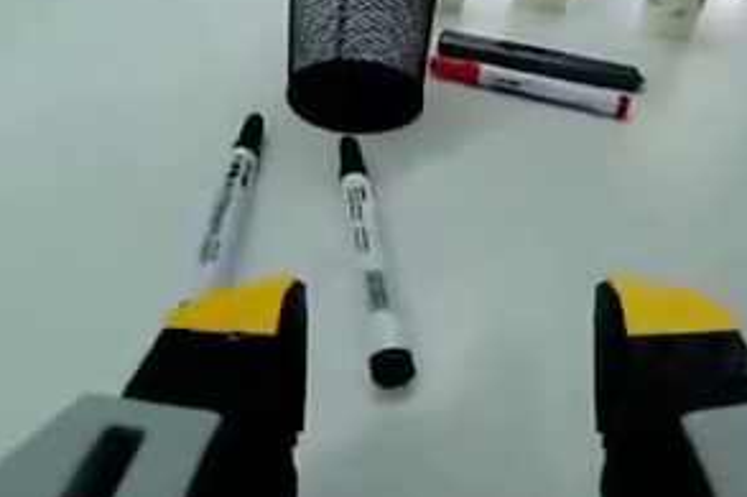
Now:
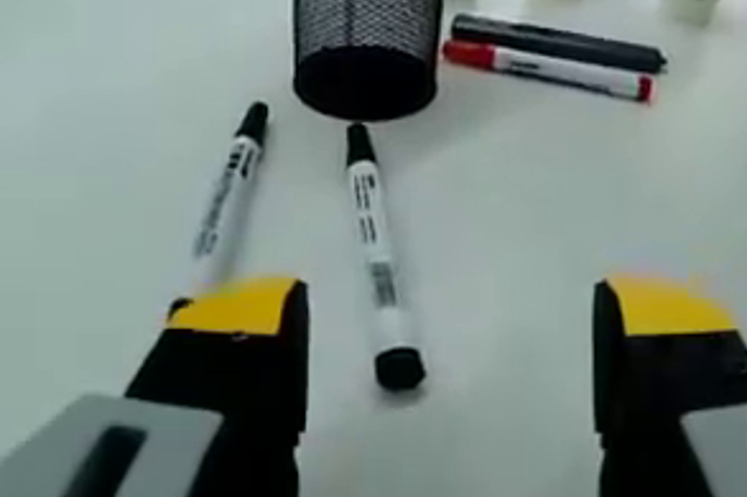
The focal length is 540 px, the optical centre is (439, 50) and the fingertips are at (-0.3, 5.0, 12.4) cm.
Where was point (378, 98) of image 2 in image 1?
[368, 111]
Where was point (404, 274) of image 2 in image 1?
[396, 281]
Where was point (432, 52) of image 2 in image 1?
[420, 68]
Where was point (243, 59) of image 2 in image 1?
[236, 69]
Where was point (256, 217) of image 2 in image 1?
[254, 225]
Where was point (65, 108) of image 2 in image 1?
[63, 113]
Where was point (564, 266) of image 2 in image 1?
[551, 275]
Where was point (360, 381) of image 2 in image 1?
[355, 381]
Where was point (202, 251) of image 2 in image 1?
[206, 258]
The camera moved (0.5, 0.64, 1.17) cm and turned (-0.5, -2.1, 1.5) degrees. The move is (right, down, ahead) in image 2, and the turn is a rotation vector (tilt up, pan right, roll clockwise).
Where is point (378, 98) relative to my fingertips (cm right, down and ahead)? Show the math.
In image 1: (368, 111)
Lens distortion: small
With the camera's turn undone = (368, 111) rotated by (0.5, 2.1, -1.5) degrees = (390, 108)
Disparity in x = 390 - 378 = 12 px
Pixels from centre = 390 - 439 = -49 px
Depth = (focal length × move right - pixels from centre × move ahead) / disparity = (540 × 0.5 - (-49) × 1.17) / 12 = (270 - (-57.33)) / 12 = 327.33 / 12 = 27.3 cm
Right of the camera = (x - centre x) × depth / focal length = (378 - 439) × 27.3 / 540 = -3.1 cm
Down from the camera = (y - centre y) × depth / focal length = (98 - 50) × 27.3 / 540 = 2.4 cm
From the fingertips = (right, down, depth) - fingertips = (-3.1, 2.4, 27.3) - (-0.3, 5.0, 12.4) = (-2.8, -2.6, 14.9) cm
Between the fingers? no
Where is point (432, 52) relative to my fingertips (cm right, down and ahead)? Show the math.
In image 1: (420, 68)
Lens distortion: small
With the camera's turn undone = (420, 68) rotated by (0.5, 2.1, -1.5) degrees = (440, 64)
Disparity in y = 64 - 52 = 12 px
Pixels from centre = 64 - 50 = 14 px
Depth = (focal length × move down - pixels from centre × move ahead) / disparity = (540 × 0.64 - 14 × 1.17) / 12 = (345.6 - 16.38) / 12 = 329.22 / 12 = 27.4 cm
Right of the camera = (x - centre x) × depth / focal length = (432 - 439) × 27.4 / 540 = -0.4 cm
Down from the camera = (y - centre y) × depth / focal length = (52 - 50) × 27.4 / 540 = 0.1 cm
From the fingertips = (right, down, depth) - fingertips = (-0.4, 0.1, 27.4) - (-0.3, 5.0, 12.4) = (-0.1, -4.9, 15.0) cm
Between the fingers? no
